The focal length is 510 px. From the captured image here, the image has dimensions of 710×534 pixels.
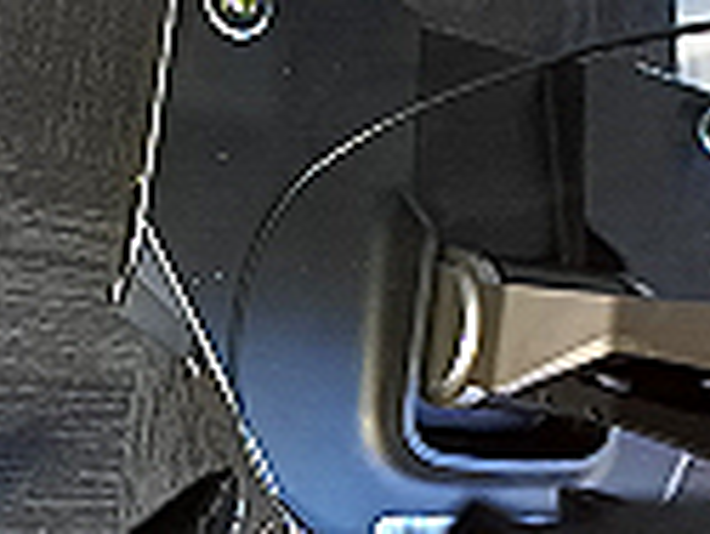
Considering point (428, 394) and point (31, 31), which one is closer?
point (428, 394)

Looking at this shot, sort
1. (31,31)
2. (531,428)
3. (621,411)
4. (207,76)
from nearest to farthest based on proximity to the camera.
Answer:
(621,411) < (207,76) < (531,428) < (31,31)

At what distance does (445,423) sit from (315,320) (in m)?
0.161

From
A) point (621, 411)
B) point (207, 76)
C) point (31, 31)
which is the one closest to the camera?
point (621, 411)

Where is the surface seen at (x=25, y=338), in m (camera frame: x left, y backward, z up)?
(0.408, -0.587, -0.088)

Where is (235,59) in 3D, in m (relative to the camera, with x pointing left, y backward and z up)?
(0.100, -0.420, 0.173)

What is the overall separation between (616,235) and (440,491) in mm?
316

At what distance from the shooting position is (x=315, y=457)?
40.1 centimetres

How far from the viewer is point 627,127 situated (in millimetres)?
577

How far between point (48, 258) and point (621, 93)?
2.259 ft

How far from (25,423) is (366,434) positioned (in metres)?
0.453

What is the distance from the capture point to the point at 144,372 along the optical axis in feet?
2.104

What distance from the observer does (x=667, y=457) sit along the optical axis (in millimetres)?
538

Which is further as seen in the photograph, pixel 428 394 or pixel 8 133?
pixel 8 133

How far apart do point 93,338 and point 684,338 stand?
60.8cm

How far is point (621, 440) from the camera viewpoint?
0.517m

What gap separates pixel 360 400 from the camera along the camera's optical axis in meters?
0.418

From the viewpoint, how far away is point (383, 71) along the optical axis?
474 mm

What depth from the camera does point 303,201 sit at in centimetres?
42.7

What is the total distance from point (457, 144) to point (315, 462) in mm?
337

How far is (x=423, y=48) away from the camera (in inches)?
21.40

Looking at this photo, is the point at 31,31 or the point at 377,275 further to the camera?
the point at 31,31

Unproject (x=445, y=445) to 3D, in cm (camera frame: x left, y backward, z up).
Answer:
(-7.6, -43.8, -15.2)
